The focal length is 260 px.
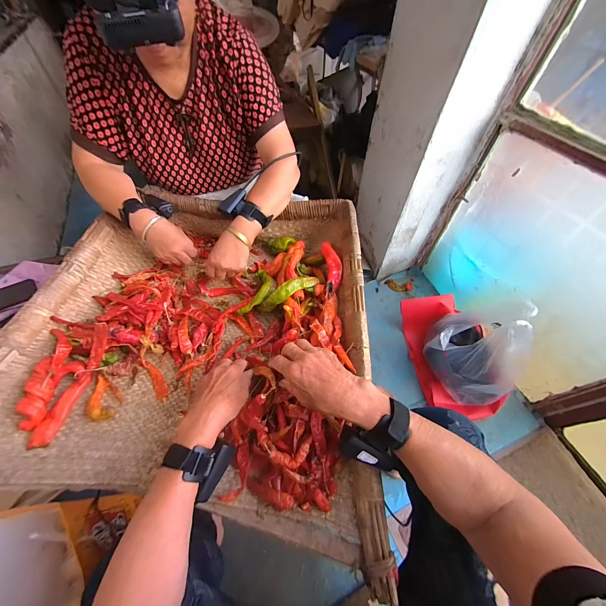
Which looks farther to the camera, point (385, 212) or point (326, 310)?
point (385, 212)

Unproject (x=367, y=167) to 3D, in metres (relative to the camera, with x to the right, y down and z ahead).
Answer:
(0.242, -0.507, 0.968)

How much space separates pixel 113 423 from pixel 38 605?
0.370 metres

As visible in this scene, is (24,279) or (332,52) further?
(332,52)

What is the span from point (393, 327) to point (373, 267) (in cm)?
27.5

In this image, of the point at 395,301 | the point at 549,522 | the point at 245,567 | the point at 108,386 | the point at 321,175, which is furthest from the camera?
the point at 321,175

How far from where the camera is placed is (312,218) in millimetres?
635

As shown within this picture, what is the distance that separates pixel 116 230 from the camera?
1.960 ft

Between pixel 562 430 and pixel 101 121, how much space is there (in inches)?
54.34

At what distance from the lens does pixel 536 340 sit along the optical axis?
0.737 meters

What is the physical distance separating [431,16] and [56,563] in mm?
1369

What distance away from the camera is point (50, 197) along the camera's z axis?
3.982ft

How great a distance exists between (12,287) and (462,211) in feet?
4.390

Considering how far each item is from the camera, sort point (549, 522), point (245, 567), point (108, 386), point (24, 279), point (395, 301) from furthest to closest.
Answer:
point (395, 301) → point (24, 279) → point (245, 567) → point (108, 386) → point (549, 522)

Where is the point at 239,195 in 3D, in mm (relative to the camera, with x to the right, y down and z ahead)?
(-142, -239, 574)

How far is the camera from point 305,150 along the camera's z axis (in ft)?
4.080

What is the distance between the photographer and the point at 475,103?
0.652 metres

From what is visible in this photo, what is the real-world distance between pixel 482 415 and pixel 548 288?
405 millimetres

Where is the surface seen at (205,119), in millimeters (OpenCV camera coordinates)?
(-224, -420, 591)

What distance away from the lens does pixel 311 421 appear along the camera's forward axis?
365 mm

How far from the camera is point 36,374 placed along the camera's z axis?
1.359 feet

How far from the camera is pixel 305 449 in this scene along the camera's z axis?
34.8cm

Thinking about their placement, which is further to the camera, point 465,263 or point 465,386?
point 465,263
